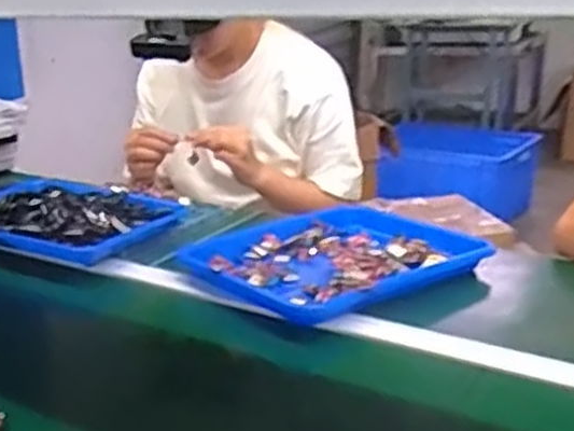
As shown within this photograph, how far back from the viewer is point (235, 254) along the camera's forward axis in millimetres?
1001

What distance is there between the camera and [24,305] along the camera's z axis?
147.4cm

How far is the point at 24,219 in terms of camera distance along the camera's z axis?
3.531ft

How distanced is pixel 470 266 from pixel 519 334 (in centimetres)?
9.5

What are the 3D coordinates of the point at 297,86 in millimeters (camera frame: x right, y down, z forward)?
(9, -195, 1284)

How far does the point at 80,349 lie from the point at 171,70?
0.597 m

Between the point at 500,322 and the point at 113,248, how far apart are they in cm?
46.3

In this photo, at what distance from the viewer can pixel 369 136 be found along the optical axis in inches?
105.30

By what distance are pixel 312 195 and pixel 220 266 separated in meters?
0.415

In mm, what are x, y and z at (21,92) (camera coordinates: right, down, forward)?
(-831, -393, 2455)

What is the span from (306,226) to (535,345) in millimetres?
315

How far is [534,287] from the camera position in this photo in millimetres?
1011

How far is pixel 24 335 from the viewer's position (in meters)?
1.525

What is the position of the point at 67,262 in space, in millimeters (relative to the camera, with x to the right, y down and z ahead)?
(-282, 59, 1004)

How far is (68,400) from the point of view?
5.386 ft

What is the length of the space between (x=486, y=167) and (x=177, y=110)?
165.2 cm

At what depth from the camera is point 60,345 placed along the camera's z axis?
1.568 meters

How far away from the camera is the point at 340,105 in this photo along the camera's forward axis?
1298mm
